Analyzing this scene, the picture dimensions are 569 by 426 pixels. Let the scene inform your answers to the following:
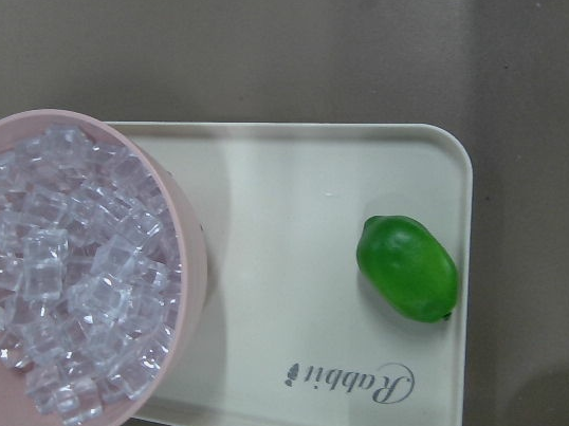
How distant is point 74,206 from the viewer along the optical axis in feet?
1.13

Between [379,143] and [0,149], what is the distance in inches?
9.94

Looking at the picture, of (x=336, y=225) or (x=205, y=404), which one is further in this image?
(x=205, y=404)

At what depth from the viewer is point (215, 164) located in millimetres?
370

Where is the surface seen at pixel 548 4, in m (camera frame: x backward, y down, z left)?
(-0.308, -0.134, -0.170)

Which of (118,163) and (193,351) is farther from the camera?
(193,351)

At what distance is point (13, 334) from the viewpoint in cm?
34.2

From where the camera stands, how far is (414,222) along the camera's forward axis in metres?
0.29

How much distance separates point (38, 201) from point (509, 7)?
344 millimetres

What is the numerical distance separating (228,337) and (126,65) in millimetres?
233

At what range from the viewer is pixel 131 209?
0.33 meters

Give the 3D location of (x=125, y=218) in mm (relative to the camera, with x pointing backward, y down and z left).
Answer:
(-328, 3, 106)

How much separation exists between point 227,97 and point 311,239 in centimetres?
12.6

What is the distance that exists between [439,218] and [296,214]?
98mm

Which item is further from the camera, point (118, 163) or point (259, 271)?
point (259, 271)

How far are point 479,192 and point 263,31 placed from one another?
0.20 meters

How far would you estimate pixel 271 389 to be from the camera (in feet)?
1.15

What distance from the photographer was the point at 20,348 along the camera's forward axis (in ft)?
1.12

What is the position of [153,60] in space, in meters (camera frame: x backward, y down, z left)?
(-0.392, -0.122, 0.105)

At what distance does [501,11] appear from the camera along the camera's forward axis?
12.43 inches

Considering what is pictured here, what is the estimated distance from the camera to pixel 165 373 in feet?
0.89

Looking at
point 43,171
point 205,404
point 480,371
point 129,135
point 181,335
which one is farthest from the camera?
point 129,135

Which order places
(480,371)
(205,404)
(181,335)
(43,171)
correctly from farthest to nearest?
(205,404) → (43,171) → (480,371) → (181,335)
